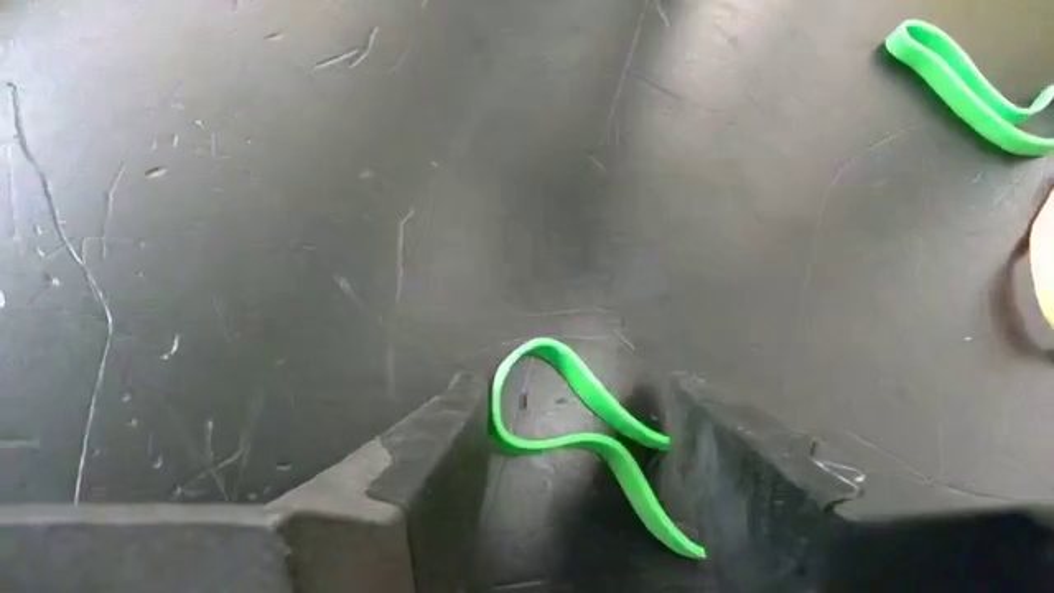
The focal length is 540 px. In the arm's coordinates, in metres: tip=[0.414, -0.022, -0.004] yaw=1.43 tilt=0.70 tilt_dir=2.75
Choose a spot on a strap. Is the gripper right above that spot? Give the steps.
Strap: at (544, 348)
Where the gripper would land: (581, 394)
Gap right in the image ≈ -0.008 m
Gap up in the image ≈ 0.010 m
Image right, in the arm's axes = (cos(yaw), sin(yaw)) = (cos(1.43), sin(1.43)) = (0.140, 0.990)
Image up, in the arm's axes = (-sin(yaw), cos(yaw)) = (-0.990, 0.140)
Move = gap right × image right + gap up × image up = -0.008 × (0.140, 0.990) + 0.010 × (-0.990, 0.140) = (-0.011, -0.007) m
New position = tip + move = (0.414, -0.022) + (-0.011, -0.007) = (0.403, -0.029) m
Length of the move = √((-0.011)² + (-0.007)²) = 0.013 m
Lined up (within 0.02 m)? 0.013 < 0.02, so yes
